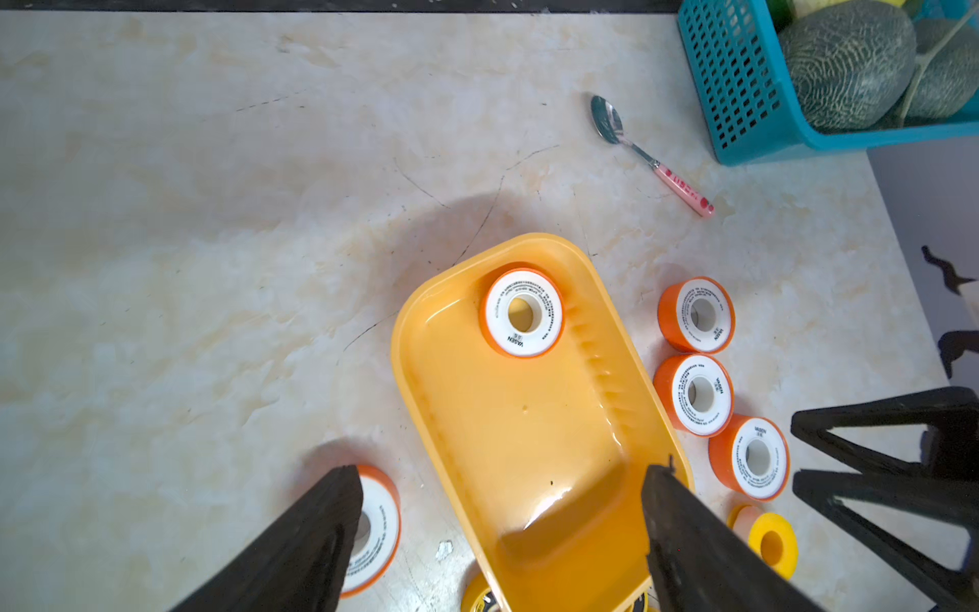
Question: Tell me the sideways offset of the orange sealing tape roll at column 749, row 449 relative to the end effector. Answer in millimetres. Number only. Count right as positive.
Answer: 247

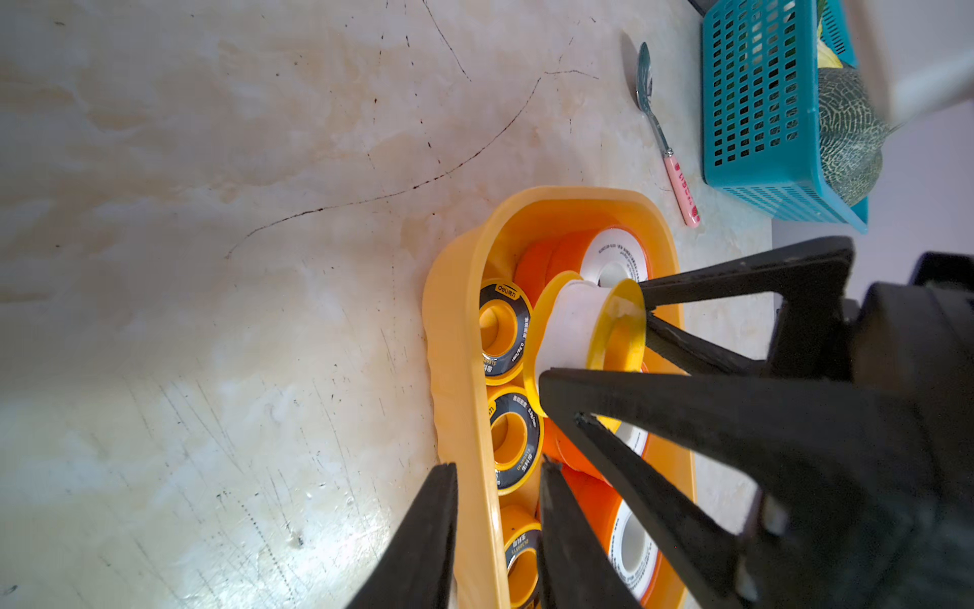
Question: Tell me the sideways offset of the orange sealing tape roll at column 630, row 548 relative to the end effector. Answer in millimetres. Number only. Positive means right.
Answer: 85

